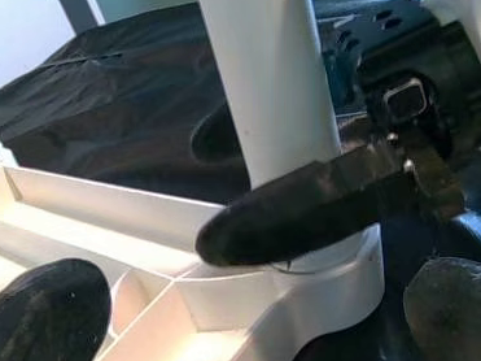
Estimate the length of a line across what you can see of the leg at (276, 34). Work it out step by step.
Real size: about 3.3 cm
Edge pixels: (214, 53), (315, 24)
Apparent size = sqrt((315 - 214)^2 + (53 - 24)^2) = 105 px
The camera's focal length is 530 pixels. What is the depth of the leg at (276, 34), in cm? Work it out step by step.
Depth = focal length * real size / apparent size = 530 * 3.3 / 105 = 16.7 cm
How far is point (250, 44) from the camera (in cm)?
16.2
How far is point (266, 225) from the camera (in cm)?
16.1
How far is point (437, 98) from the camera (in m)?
0.16
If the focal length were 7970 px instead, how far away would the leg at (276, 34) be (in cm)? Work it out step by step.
Depth = focal length * real size / apparent size = 7970 * 3.3 / 105 = 250.5 cm
